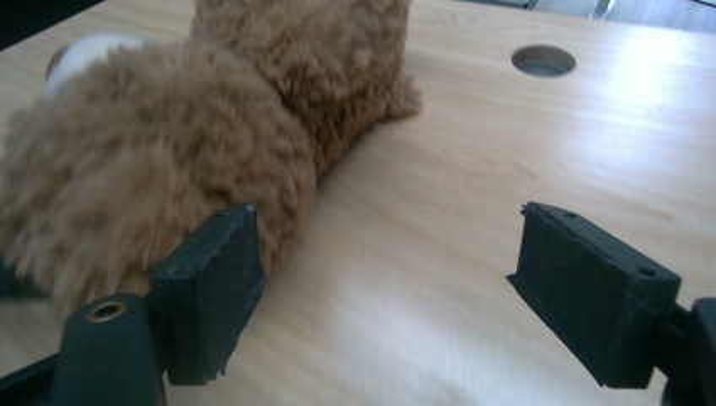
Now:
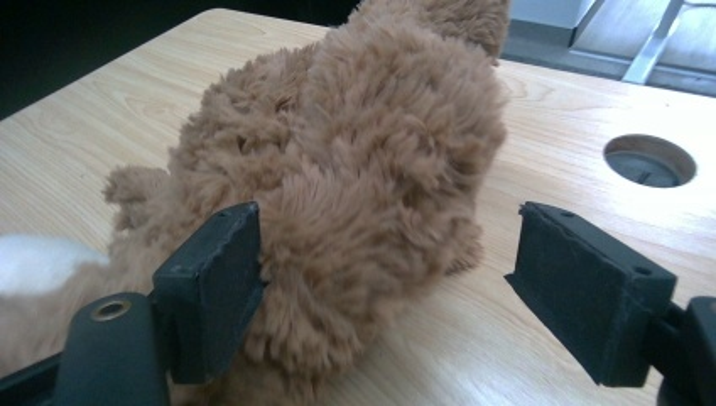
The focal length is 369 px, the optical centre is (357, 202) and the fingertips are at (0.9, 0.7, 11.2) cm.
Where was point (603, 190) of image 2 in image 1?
[509, 82]
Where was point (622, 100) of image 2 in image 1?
[528, 23]
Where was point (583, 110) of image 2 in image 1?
[498, 31]
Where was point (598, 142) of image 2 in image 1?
[507, 51]
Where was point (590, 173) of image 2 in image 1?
[499, 71]
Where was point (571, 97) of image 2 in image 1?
[490, 22]
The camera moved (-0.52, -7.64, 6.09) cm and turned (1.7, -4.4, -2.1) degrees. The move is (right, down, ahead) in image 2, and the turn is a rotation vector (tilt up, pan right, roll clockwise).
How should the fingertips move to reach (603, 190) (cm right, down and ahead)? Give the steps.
Match in image 1: (509, 82)
Lens distortion: small
Without the rotation = (509, 82) rotated by (-1.7, 4.4, 2.1) degrees = (546, 96)
Parallax in y = 96 - 190 = -94 px
Pixels from centre = 96 - 202 = -106 px
Depth = (focal length × move down - pixels from centre × move ahead) / parallax = (369 × (-7.64) - (-106) × 6.09) / (-94) = (-2819.16 - (-645.54)) / (-94) = -2173.62 / (-94) = 23.1 cm
Right of the camera ≈ 15.6 cm
Down from the camera ≈ -0.8 cm
Offset = (right, down, depth) - fingertips = (15.6, -0.8, 23.1) - (0.9, 0.7, 11.2) = (14.7, -1.5, 11.9) cm
Would closing now pinch that exact spot? no
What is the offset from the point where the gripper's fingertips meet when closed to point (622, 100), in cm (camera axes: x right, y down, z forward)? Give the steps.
Match in image 1: (528, 23)
Lens distortion: small
Without the rotation = (528, 23) rotated by (-1.7, 4.4, 2.1) degrees = (568, 36)
Parallax in y = 36 - 100 = -64 px
Pixels from centre = 36 - 202 = -166 px
Depth = (focal length × move down - pixels from centre × move ahead) / parallax = (369 × (-7.64) - (-166) × 6.09) / (-64) = (-2819.16 - (-1010.94)) / (-64) = -1808.22 / (-64) = 28.3 cm
Right of the camera ≈ 20.6 cm
Down from the camera ≈ -7.9 cm
Offset = (right, down, depth) - fingertips = (20.6, -7.9, 28.3) - (0.9, 0.7, 11.2) = (19.7, -8.6, 17.1) cm
Would closing now pinch that exact spot? no
